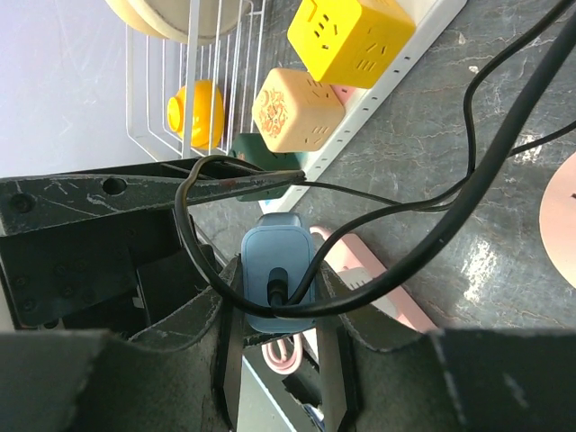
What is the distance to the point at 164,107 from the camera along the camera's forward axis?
760 millimetres

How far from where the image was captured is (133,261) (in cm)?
17.5

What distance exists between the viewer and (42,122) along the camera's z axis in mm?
672

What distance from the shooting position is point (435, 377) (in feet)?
0.114

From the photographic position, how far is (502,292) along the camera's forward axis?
0.823 ft

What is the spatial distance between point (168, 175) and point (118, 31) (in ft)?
2.147

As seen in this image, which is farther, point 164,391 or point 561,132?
point 561,132

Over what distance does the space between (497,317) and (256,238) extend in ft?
0.710

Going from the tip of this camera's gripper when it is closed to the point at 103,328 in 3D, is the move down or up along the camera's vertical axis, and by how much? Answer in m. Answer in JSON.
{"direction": "down", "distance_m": 0.032}

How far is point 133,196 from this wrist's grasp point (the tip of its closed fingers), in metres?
0.070

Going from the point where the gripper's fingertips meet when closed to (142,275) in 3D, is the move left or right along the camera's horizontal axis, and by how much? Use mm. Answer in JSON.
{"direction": "left", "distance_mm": 70}

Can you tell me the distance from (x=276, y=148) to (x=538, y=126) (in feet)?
0.635

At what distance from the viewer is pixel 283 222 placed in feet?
0.449

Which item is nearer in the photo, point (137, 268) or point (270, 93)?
point (137, 268)

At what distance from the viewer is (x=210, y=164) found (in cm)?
19.2

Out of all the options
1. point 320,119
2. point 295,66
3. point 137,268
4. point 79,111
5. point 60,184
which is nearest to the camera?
point 60,184

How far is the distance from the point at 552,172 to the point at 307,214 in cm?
25.0

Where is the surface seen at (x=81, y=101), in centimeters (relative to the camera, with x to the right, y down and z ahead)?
(-40.7, -22.9, 69.2)

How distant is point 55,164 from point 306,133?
0.634 metres

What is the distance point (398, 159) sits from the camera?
12.31 inches

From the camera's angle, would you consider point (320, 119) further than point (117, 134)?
No

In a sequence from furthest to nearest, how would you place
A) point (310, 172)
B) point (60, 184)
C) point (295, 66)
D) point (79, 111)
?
point (79, 111)
point (295, 66)
point (310, 172)
point (60, 184)

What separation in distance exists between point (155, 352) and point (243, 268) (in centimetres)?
9.2

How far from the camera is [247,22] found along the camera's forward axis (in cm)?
49.6

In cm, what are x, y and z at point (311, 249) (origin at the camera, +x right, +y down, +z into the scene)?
(1.0, 1.2, 13.4)

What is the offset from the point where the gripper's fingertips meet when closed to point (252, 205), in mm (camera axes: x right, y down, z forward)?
(-49, -38, 382)

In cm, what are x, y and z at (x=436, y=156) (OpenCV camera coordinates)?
(12.1, -4.9, 28.3)
